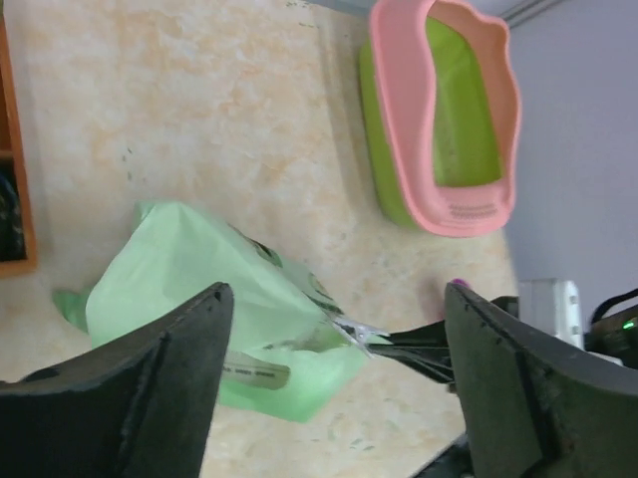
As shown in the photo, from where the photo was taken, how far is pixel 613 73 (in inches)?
29.65

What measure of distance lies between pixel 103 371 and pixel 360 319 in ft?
1.739

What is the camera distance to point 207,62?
0.510 m

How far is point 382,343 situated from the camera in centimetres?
37.5

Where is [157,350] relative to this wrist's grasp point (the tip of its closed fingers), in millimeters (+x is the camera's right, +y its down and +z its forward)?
(-40, 3, -59)

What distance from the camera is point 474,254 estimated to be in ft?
2.616

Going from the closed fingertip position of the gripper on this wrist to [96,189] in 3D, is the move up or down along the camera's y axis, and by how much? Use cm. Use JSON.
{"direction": "up", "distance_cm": 6.6}

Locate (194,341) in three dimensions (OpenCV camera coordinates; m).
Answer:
(-0.031, 0.026, 0.109)

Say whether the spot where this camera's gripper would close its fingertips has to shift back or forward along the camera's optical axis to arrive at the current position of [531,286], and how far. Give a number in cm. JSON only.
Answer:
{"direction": "forward", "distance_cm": 12.6}

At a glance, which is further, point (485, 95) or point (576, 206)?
point (576, 206)

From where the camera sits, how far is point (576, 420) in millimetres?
63

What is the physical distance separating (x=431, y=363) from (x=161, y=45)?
16.99 inches

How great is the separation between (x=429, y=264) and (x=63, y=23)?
1.875 feet

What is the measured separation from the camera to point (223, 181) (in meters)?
0.497

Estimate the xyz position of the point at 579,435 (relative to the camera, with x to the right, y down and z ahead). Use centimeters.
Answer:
(3.9, 3.0, 6.2)

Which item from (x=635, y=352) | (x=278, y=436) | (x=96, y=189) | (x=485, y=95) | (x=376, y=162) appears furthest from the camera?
(x=485, y=95)

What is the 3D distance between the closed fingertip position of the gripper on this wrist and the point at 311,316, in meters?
0.192

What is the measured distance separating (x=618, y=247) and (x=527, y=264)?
0.181 meters

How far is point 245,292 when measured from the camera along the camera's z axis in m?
0.310

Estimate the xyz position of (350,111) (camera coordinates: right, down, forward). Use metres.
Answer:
(0.048, -0.194, 0.650)

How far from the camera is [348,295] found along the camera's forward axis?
0.584m

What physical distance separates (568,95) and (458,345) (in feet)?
2.872

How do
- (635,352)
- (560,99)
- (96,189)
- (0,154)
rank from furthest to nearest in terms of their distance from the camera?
(560,99) → (96,189) → (0,154) → (635,352)

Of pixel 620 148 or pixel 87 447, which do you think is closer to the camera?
pixel 87 447

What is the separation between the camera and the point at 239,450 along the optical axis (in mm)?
452

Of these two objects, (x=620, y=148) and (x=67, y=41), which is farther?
(x=620, y=148)

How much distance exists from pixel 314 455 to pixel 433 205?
1.141 ft
